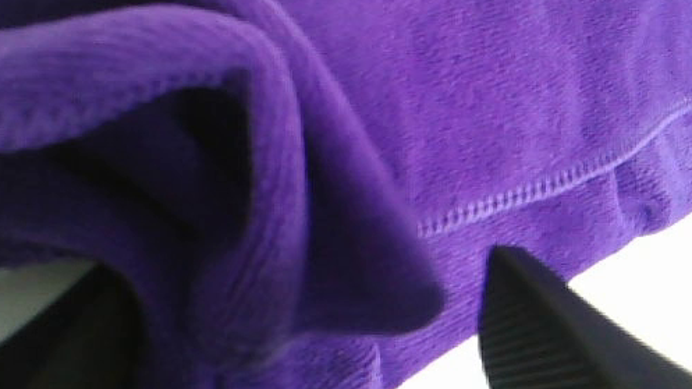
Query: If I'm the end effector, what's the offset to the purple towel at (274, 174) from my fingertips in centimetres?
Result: left: 0.5 cm, up: 3.5 cm and back: 2.3 cm
